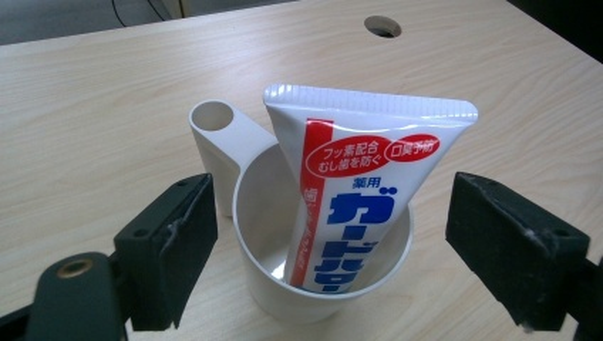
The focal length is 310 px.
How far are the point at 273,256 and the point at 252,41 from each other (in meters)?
0.243

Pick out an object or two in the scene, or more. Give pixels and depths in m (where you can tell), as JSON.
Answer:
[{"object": "toothpaste tube", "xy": [356, 213], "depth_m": 0.103}, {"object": "white cup", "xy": [303, 304]}]

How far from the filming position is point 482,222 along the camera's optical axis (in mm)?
81

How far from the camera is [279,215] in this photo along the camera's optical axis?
190mm

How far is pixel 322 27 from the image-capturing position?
1.221ft

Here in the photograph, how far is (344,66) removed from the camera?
0.337 meters

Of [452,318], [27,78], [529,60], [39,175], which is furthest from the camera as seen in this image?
[529,60]

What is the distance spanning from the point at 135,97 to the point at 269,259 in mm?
193

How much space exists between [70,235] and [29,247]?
2.3 centimetres

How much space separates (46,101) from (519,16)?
598mm

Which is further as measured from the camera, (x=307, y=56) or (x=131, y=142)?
(x=307, y=56)

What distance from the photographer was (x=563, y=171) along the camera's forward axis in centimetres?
29.0

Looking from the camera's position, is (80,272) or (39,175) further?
(39,175)

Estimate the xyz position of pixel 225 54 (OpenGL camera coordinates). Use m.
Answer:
(-0.080, 0.122, -0.324)

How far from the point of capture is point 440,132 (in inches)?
3.62

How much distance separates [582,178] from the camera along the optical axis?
28.8 cm

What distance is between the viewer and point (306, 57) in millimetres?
337

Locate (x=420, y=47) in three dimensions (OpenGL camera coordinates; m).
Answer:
(0.145, 0.151, -0.375)
